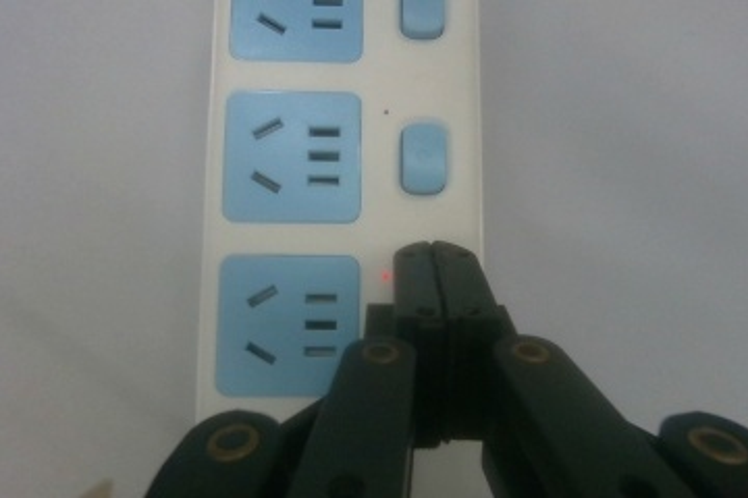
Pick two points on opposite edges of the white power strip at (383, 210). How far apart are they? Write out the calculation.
Real size ≈ 6.8 cm
Edges: (206, 206), (481, 213)
Size in the image = √((481 - 206)² + (213 - 206)²) = 275 px
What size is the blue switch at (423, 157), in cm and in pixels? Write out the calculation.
Real size ≈ 1.8 cm
Edges: (423, 123), (423, 194)
Size in the image = 194 - 123 = 71 px
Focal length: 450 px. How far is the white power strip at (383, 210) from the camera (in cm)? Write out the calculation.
Depth = focal length × real size / size in the image = 450 × 6.8 / 275 = 11.1 cm
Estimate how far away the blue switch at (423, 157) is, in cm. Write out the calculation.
Depth = focal length × real size / size in the image = 450 × 1.8 / 71 = 11.4 cm
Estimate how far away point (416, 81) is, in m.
0.117
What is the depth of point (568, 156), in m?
0.149
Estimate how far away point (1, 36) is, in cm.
14.1
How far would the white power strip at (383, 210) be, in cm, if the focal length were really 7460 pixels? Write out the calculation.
Depth = focal length × real size / size in the image = 7460 × 6.8 / 275 = 184.5 cm
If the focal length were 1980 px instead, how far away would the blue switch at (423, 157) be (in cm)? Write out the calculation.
Depth = focal length × real size / size in the image = 1980 × 1.8 / 71 = 50.2 cm
